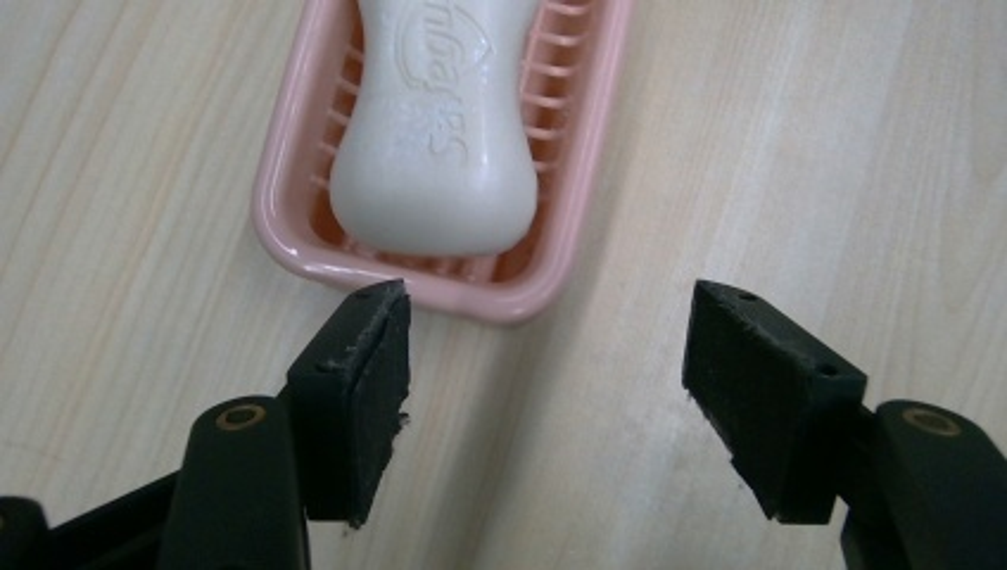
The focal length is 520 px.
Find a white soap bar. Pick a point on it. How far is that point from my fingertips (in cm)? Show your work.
Where the fingertips would meet: at (547, 319), depth ~ 11.4 cm
White soap bar: at (431, 184), depth ~ 11.7 cm
Ahead = object depth - fingertip depth = 11.7 - 11.4 = 0.3 cm
Right of the fingertips ~ -2.6 cm
Down from the fingertips ~ -3.1 cm
Straight-line distance = sqrt(ahead**2 + right**2 + down**2) = sqrt(0.3**2 + (-2.6)**2 + (-3.1)**2) = 4.1 cm
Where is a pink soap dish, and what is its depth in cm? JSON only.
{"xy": [497, 288], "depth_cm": 13.0}
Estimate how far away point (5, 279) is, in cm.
16.3
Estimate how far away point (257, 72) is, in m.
0.17
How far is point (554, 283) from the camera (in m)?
0.13
